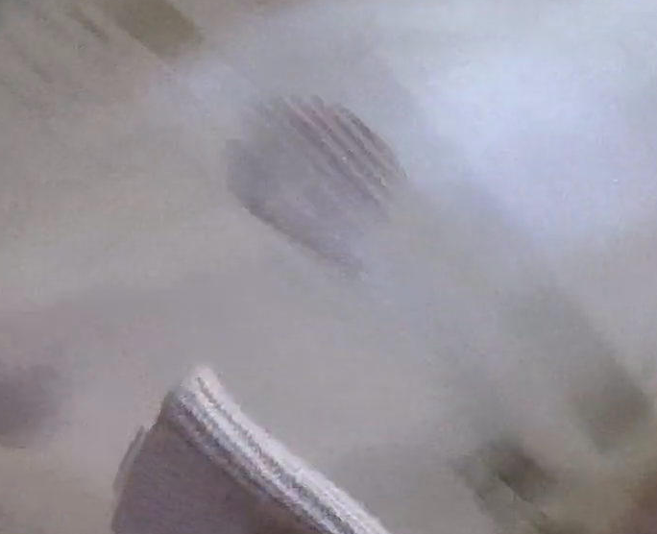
Q1. Give me the range from the camera to the point at <5, 24>. Reply in plain English.
A1. It's roughly 32.0 cm from the lens.

Q2. Is the point at <297, 302> out past 95 cm from the camera? True or false?
A2. false

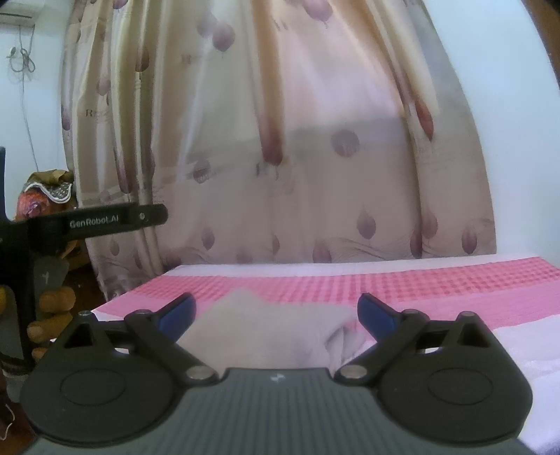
Q3. Give me the range from the camera to the point at <456, 216>. Reply in plain English.
A3. It's roughly 59.0 cm from the lens.

Q4. Is the point at <264, 66> out past 50 cm from the camera? True or false?
A4. true

